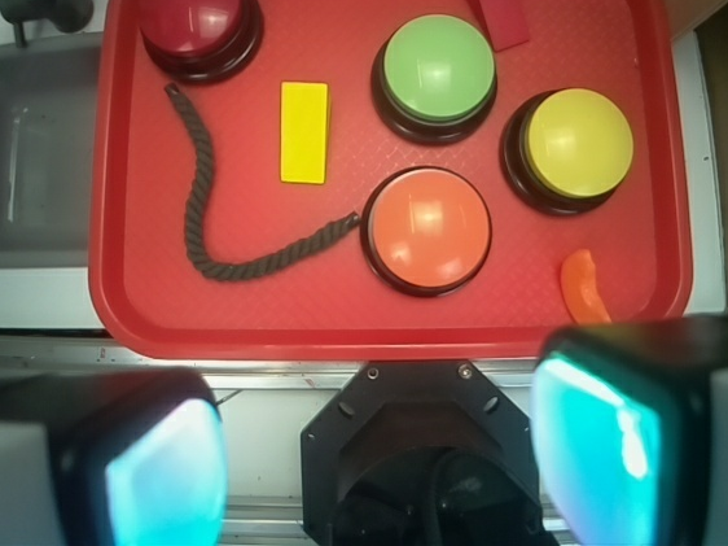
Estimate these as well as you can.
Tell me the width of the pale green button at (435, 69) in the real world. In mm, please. 71 millimeters
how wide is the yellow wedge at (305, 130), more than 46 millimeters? no
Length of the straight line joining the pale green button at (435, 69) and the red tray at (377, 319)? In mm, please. 167 millimeters
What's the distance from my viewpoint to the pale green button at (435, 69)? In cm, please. 27.0 centimeters
